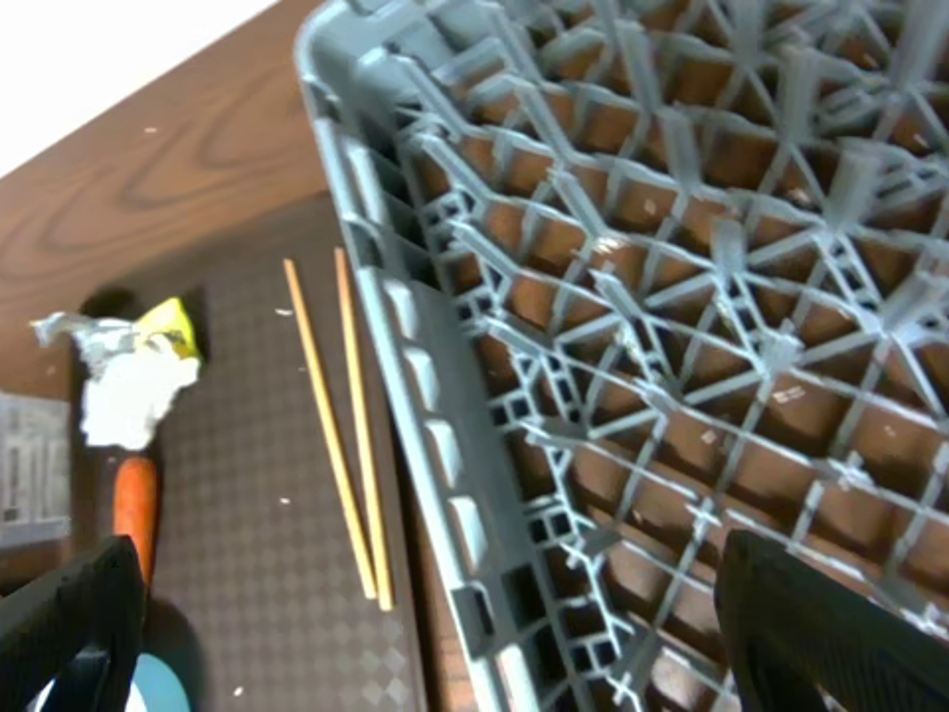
**What is the projected distance from the fingertips to the chopstick @ (x=386, y=572) along the approach direction, in metres? Tell me briefly.**
Still 0.230 m.

**Say whether the arm needs to shift left or right to align with the chopstick @ (x=386, y=572). Tell me briefly.**
Left for the chopstick @ (x=386, y=572).

